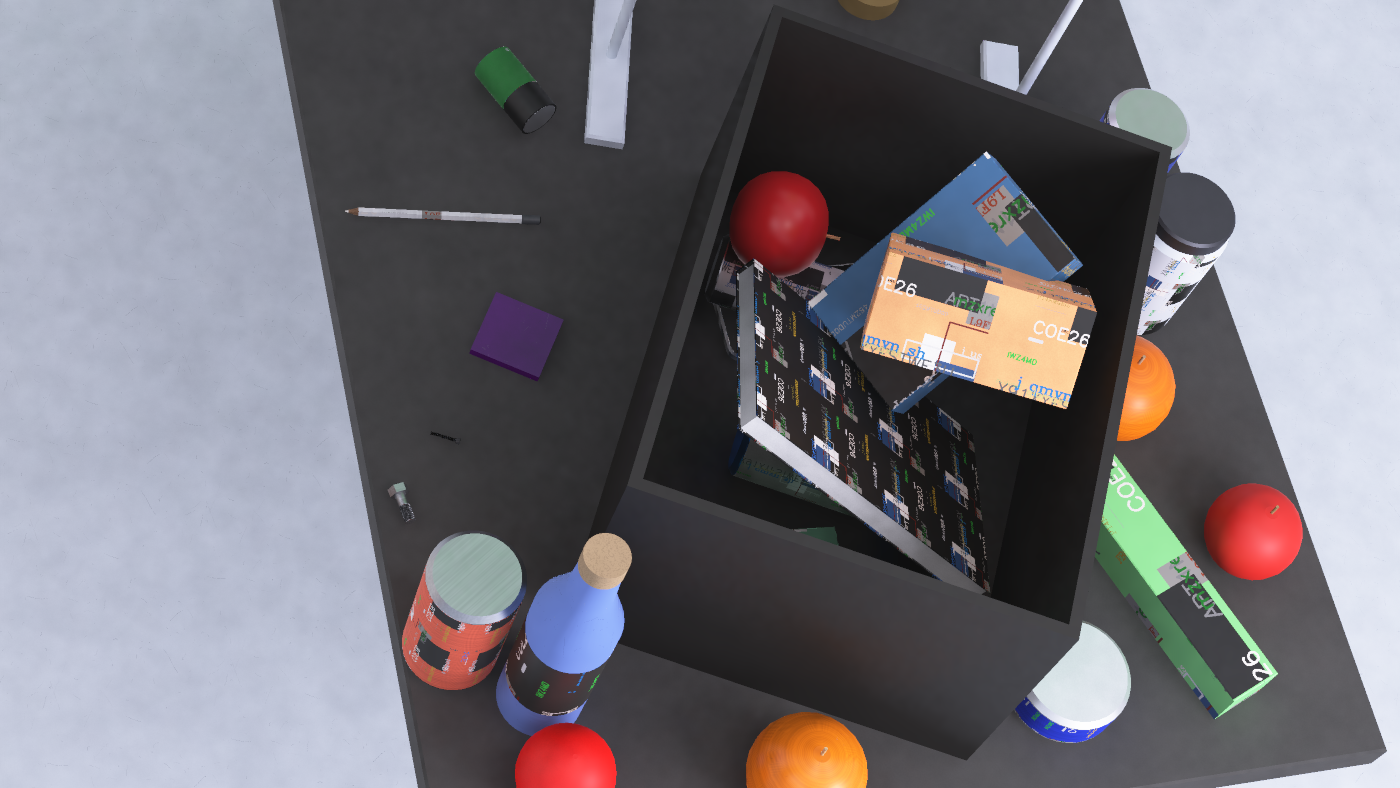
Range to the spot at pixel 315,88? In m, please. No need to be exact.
approximately 1.9 m
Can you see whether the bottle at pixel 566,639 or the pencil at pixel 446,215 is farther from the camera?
the pencil
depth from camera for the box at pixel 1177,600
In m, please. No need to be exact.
approximately 1.8 m
